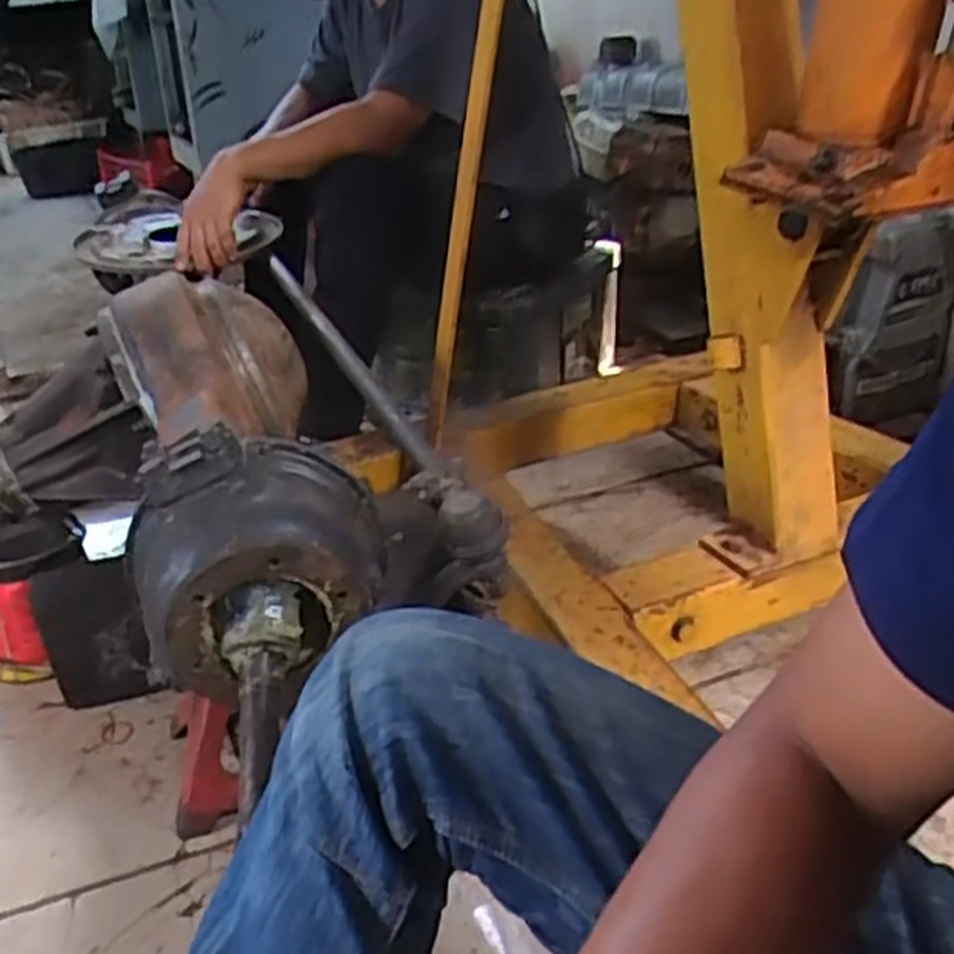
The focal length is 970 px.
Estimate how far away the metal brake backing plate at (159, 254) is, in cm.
145.2
